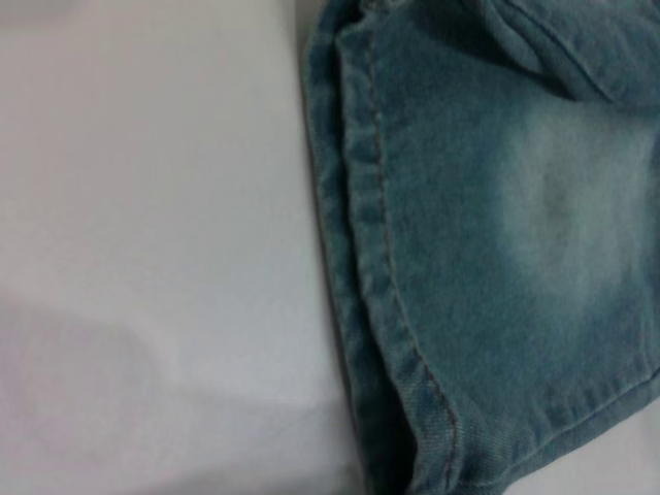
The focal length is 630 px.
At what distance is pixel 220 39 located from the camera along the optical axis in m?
0.16

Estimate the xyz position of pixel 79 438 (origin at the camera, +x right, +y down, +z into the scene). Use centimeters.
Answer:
(-5.0, 3.9, 13.0)

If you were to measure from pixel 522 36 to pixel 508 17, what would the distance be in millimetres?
12

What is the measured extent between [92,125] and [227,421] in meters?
0.08

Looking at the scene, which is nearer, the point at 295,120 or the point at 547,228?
the point at 295,120

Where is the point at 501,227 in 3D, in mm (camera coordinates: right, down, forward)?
(70, -9, 247)

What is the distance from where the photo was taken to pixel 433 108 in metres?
0.21

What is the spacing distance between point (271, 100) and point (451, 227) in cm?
8.6

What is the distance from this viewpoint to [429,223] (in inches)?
8.39

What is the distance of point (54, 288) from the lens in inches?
5.01

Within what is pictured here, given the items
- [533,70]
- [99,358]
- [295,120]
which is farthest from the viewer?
[533,70]

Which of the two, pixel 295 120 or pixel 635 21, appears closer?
pixel 295 120

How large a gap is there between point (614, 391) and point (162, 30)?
10.70 inches

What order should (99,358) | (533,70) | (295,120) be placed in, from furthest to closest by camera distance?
(533,70) > (295,120) > (99,358)

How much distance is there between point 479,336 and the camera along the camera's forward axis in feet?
0.76

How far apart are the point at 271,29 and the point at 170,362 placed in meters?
0.09

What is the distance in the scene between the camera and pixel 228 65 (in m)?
0.16

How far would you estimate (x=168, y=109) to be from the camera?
147 millimetres

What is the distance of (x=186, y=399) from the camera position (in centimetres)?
14.8

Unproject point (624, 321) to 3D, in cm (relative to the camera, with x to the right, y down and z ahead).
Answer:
(15.6, 3.7, 32.8)

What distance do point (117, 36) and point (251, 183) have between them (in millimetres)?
46

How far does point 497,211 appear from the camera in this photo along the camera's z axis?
245 mm

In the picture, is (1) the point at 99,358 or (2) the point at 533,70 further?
(2) the point at 533,70
